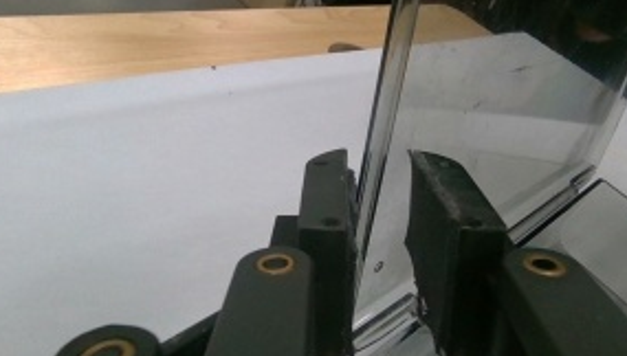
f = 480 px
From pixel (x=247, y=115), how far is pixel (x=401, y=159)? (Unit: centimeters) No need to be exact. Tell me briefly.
Measured in 3D, the distance from pixel (x=247, y=115) to pixel (x=401, y=159) is 17 centimeters.
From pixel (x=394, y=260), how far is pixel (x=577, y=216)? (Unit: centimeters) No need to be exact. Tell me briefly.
Measured in 3D, the distance from pixel (x=394, y=260) to pixel (x=577, y=216) is 22 centimeters.
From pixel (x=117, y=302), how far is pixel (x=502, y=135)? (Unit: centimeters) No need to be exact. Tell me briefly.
Measured in 3D, the distance from pixel (x=117, y=302) to pixel (x=502, y=135) is 14 centimeters.
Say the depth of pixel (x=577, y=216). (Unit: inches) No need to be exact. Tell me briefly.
The range from the camera to pixel (x=577, y=216) is 11 inches.
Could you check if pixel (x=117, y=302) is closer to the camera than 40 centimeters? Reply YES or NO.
YES.
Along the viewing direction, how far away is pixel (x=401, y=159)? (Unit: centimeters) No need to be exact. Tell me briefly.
Pixel (x=401, y=159) lies at roughly 10 centimeters from the camera.
